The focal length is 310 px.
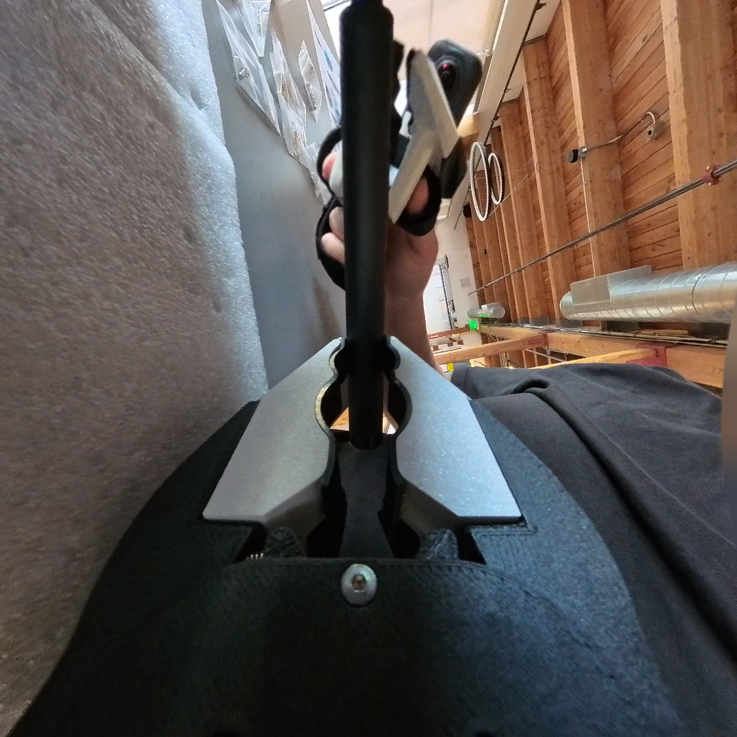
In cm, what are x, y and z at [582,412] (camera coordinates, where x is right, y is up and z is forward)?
(17.3, -3.5, 25.0)

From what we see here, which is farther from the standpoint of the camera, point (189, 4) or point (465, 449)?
point (189, 4)

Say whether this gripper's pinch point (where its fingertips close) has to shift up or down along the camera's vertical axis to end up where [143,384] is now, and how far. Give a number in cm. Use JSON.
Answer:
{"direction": "down", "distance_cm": 1.9}

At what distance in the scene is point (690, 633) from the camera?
0.142m

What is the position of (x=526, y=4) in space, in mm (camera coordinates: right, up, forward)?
(1812, 4178, 3548)

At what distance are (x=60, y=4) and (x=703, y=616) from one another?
32.6 centimetres

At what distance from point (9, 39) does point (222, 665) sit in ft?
0.417

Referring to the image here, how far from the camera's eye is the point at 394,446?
0.265ft

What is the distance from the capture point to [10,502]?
5.3 centimetres

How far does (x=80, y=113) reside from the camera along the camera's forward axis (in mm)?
79

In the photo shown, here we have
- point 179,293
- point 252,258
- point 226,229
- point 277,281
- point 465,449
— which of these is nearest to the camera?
point 465,449

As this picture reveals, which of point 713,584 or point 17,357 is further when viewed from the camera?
point 713,584

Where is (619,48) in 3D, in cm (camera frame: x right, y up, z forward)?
(242.8, 309.2, 298.8)

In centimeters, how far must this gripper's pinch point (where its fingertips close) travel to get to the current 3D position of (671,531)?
19.7

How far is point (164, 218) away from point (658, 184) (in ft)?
13.724

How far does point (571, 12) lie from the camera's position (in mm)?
3124

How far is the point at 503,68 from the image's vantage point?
4.398m

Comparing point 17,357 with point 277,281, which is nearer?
point 17,357

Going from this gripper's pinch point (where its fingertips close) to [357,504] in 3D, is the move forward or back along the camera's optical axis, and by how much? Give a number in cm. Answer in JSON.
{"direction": "forward", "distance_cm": 3.7}

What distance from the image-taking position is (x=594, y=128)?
324.7cm

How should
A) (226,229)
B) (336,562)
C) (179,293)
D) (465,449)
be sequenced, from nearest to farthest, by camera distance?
(336,562), (465,449), (179,293), (226,229)

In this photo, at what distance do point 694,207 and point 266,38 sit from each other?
3.236 meters

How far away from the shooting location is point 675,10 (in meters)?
2.072

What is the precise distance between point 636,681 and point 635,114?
4.545 metres

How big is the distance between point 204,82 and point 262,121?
0.267ft

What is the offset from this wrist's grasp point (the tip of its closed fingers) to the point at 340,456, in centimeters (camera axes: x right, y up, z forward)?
(-1.9, -7.7, 6.6)

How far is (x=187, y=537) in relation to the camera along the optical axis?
0.198 feet
